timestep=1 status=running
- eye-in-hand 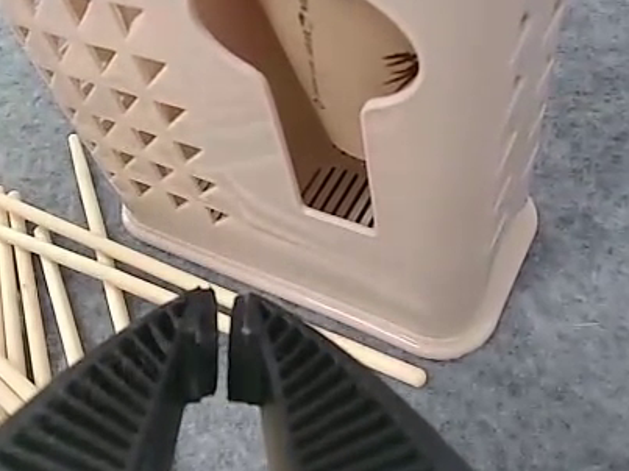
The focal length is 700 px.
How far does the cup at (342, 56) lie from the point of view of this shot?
Depth: 5.6 inches.
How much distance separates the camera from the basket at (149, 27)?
That's 6.0 inches.
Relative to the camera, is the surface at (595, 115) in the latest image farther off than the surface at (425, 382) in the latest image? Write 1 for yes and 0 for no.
1
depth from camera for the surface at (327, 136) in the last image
Approximately 7.0 inches.
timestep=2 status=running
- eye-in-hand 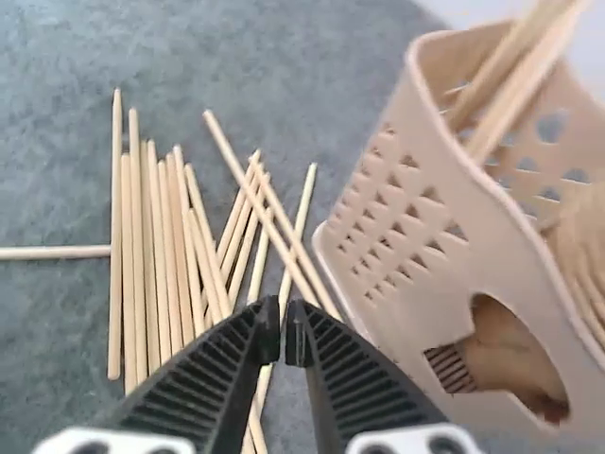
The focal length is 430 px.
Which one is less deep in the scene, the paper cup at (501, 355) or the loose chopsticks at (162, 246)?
The paper cup, by the look of it.
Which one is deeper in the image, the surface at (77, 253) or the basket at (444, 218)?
My answer is the surface at (77, 253).
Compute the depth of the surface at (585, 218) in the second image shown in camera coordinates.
Looks like 4.7 inches.
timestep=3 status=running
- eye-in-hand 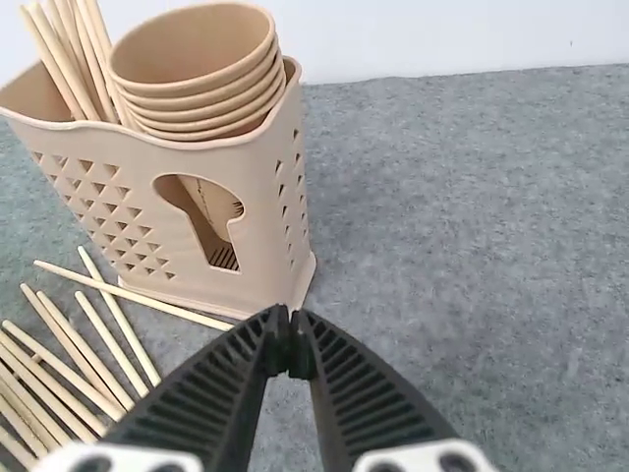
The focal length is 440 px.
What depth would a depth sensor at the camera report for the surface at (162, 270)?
It's 11.5 inches away.
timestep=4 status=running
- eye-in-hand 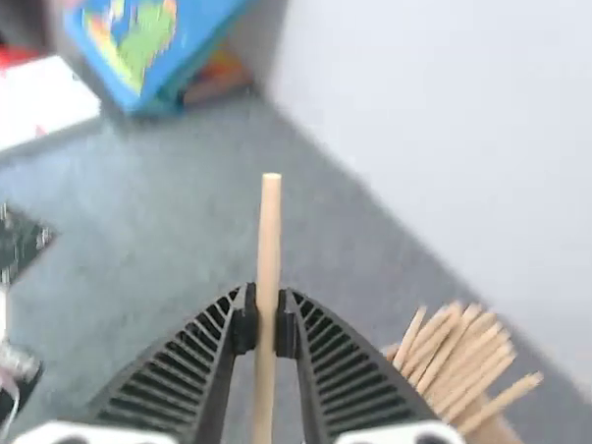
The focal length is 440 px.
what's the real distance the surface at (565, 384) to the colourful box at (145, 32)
~24.6 inches
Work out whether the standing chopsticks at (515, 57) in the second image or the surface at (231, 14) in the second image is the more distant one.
The surface at (231, 14) in the second image is further away.
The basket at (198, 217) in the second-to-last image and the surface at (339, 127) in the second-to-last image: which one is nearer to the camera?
The basket at (198, 217) in the second-to-last image.
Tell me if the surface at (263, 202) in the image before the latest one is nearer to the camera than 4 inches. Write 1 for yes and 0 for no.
0
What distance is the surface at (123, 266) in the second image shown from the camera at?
It's 9.1 inches away.
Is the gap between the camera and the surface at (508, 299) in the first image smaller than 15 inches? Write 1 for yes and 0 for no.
1
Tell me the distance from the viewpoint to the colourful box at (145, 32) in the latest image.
I'd say 21.7 inches.
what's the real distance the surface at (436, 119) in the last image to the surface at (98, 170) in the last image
Straight line: 14.9 inches.
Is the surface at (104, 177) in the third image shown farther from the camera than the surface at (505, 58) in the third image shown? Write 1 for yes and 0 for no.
0
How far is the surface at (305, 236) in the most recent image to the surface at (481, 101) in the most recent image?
9.0 inches
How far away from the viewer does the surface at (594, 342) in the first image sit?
It's about 8.4 inches away.
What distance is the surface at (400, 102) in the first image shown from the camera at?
That's 5.3 inches.
